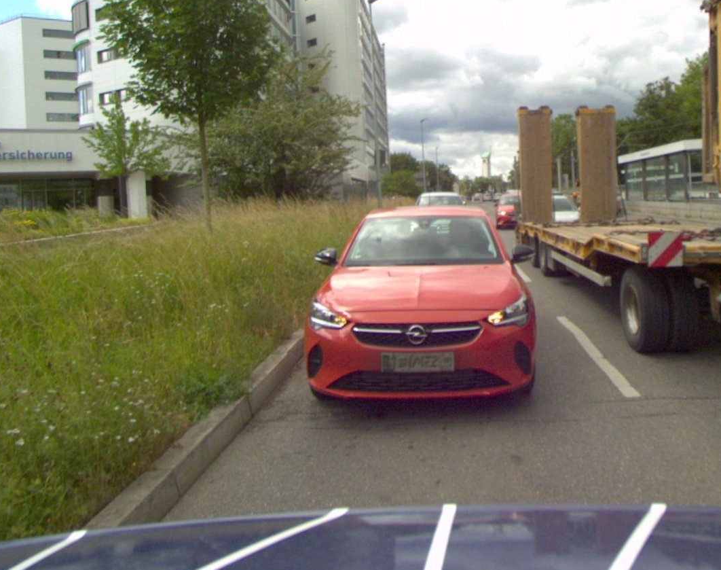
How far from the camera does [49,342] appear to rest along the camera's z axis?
5281mm

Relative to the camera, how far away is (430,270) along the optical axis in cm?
721

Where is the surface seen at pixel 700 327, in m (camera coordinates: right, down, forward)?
(3.09, 0.40, 5.30)

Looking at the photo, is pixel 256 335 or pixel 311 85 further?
pixel 311 85

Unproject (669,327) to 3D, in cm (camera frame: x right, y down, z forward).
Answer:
(280, 40, 531)

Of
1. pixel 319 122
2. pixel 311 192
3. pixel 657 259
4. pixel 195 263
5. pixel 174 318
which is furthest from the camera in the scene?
pixel 311 192

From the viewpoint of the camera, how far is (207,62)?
34.3 ft

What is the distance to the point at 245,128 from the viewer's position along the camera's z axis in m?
19.7

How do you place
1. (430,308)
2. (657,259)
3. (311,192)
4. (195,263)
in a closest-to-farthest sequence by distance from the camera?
(430,308)
(657,259)
(195,263)
(311,192)

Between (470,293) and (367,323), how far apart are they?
0.91 meters

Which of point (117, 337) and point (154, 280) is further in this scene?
point (154, 280)

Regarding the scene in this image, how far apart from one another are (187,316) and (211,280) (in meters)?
0.96

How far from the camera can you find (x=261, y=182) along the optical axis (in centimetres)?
1948

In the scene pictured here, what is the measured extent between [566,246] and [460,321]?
455 cm

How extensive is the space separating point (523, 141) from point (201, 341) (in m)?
10.2

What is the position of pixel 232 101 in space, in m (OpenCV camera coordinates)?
(-2.15, -3.23, 10.95)

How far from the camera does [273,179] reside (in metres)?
20.5

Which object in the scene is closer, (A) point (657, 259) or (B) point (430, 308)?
(B) point (430, 308)

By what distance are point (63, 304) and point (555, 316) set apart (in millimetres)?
5659

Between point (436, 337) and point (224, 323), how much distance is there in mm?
3256

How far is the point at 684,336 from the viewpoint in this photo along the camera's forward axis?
507 cm

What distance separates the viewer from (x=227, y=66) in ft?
35.6

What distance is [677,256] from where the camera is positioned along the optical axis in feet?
17.7
